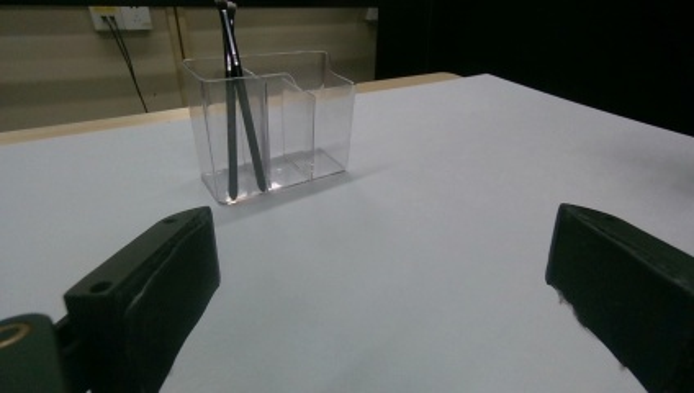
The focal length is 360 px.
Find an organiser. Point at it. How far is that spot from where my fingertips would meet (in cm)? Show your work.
Where the fingertips would meet: at (377, 219), depth ≈ 11.4 cm
Organiser: at (279, 123), depth ≈ 27.4 cm
Forward = object depth − fingertip depth = 27.4 − 11.4 = 16.0 cm
Right of the fingertips ≈ -6.3 cm
Down from the fingertips ≈ -6.4 cm
Straight-line distance = √(forward² + right² + down²) = √(16.0² + (-6.3)² + (-6.4)²) = 18.3 cm
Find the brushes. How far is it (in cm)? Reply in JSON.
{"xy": [246, 113], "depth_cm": 25.5}
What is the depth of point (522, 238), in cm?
28.2
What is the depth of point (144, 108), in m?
1.35
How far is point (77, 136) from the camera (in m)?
0.36
